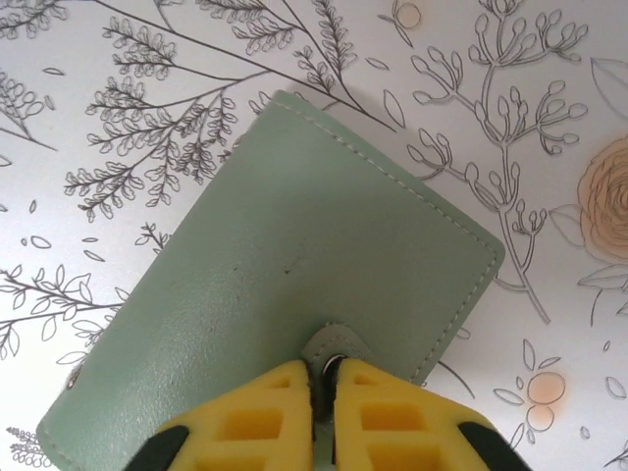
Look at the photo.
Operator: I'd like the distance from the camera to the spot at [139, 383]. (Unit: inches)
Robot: roughly 3.6 in
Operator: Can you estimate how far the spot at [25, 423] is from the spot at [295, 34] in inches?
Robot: roughly 5.2 in
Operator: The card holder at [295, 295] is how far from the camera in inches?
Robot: roughly 3.8 in
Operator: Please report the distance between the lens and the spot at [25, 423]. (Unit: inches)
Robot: roughly 4.2 in
